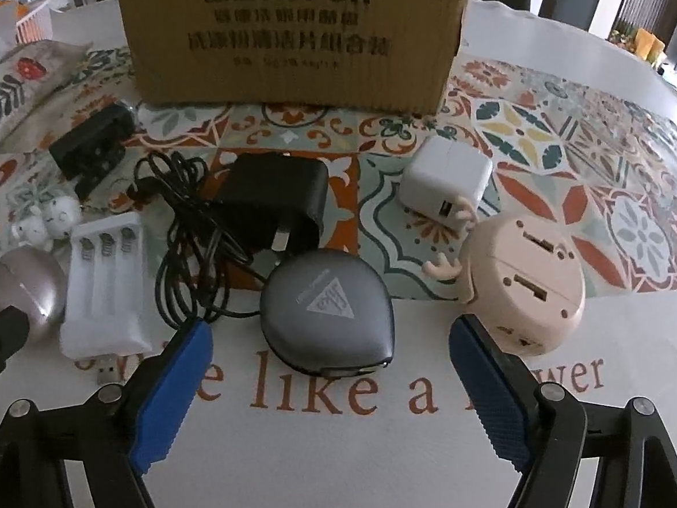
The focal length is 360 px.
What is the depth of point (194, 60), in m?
0.214
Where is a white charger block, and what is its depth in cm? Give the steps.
Pixel: (444, 170)
Opposite edges: (410, 161), (481, 197)
Span in pixels = sqrt((481 - 410)^2 + (197 - 161)^2) = 80 px
Physical span: about 4.1 cm
Distance from the camera = focal length * physical span / span in pixels = 360 * 4.1 / 80 = 18.4 cm
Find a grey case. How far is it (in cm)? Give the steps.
Pixel: (325, 305)
Opposite edges: (260, 317), (392, 308)
Span in pixels = sqrt((392 - 260)^2 + (317 - 308)^2) = 132 px
Physical span: about 5.2 cm
Distance from the camera = focal length * physical span / span in pixels = 360 * 5.2 / 132 = 14.2 cm
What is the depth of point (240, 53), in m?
0.210
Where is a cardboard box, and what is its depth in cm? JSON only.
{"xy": [332, 1], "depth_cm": 17.7}
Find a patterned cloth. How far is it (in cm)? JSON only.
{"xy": [616, 175], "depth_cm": 23.6}
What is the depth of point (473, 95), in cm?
28.3
